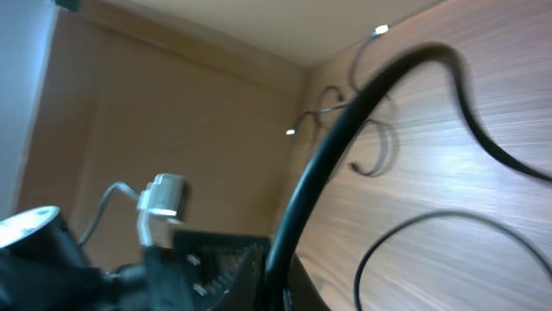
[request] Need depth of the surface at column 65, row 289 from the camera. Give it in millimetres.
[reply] 212 millimetres.
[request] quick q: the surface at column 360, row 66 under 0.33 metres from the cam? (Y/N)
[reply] N.
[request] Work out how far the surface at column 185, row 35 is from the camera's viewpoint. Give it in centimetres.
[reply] 85.1 centimetres.
